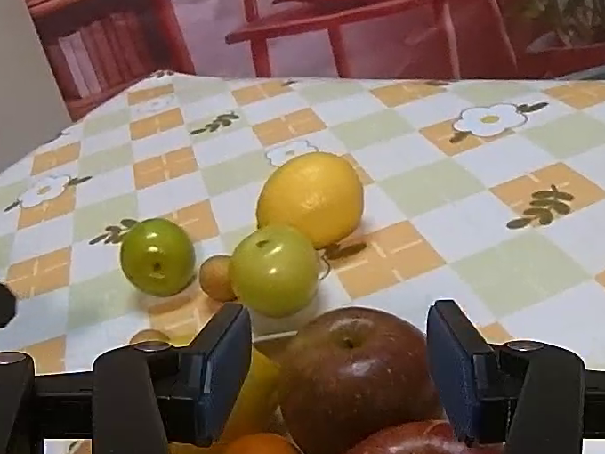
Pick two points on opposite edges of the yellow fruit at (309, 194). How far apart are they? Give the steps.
Physical size ≈ 5.7 cm
Endpoints: (268, 179), (361, 214)
Size in the image = √((361 − 268)² + (214 − 179)²) = 99 px
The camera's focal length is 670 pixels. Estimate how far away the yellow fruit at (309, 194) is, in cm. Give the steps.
Depth = focal length × physical size ÷ size in the image = 670 × 5.7 ÷ 99 = 38.6 cm
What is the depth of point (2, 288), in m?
0.251
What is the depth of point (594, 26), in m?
1.152
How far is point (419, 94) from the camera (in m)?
0.566
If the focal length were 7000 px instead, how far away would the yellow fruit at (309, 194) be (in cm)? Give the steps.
Depth = focal length × physical size ÷ size in the image = 7000 × 5.7 ÷ 99 = 403.0 cm
